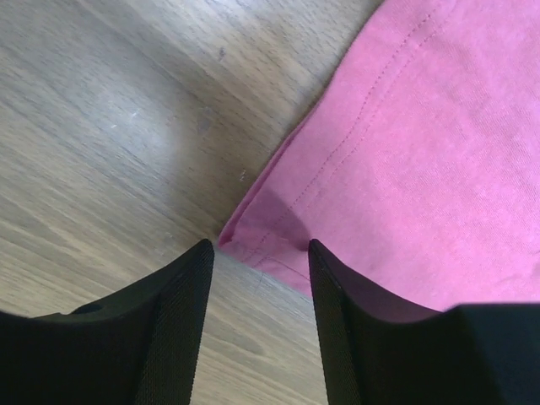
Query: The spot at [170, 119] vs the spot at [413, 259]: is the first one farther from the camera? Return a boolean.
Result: False
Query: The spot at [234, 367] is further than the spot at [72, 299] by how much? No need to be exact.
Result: 28 mm.
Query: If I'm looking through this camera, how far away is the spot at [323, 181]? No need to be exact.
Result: 145 mm.
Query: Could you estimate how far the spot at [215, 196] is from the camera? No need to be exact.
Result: 144 mm.
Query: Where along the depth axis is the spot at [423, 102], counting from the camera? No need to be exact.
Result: 135 mm.
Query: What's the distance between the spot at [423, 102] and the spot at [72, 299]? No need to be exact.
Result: 184 mm.
